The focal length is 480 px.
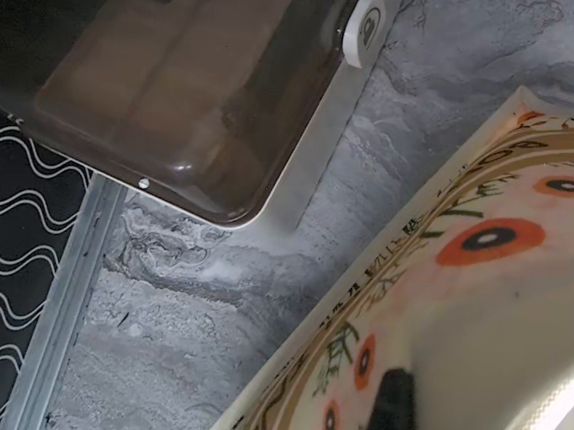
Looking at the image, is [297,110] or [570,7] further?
[570,7]

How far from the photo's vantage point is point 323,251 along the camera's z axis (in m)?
0.46

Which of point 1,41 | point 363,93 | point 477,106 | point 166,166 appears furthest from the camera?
point 363,93

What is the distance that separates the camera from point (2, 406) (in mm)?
543

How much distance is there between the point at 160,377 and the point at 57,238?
0.588ft

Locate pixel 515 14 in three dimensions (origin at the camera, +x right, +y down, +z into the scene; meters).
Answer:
(0.246, -0.205, 0.456)

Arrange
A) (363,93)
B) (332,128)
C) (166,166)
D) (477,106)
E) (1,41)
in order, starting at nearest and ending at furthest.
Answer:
1. (166,166)
2. (1,41)
3. (332,128)
4. (477,106)
5. (363,93)

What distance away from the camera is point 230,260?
1.573ft

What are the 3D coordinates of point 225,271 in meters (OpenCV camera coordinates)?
(-0.048, 0.044, 0.479)

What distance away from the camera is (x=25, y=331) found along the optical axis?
1.800 ft

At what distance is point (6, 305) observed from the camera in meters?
0.52

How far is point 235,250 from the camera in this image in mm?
481

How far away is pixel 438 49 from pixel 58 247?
424 mm

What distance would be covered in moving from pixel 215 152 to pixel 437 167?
0.800 ft

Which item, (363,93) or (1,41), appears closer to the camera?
(1,41)

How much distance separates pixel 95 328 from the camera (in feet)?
1.63

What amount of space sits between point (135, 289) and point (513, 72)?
0.41 metres

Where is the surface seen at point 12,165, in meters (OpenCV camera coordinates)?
(-0.223, -0.046, 0.491)

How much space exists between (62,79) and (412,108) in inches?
11.58

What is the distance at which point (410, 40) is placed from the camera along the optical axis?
0.48 m

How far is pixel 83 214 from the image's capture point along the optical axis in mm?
562

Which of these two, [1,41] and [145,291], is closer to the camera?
[1,41]

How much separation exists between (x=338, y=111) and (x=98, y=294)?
10.41 inches
